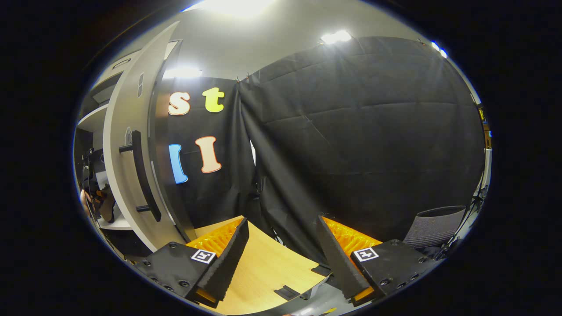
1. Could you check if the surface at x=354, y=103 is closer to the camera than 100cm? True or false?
true
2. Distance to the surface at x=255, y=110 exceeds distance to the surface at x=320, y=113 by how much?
35.7cm
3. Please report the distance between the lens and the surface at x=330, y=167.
68.0cm
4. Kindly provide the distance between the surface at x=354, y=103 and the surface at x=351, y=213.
63.3cm
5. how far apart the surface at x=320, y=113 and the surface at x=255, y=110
56.8cm
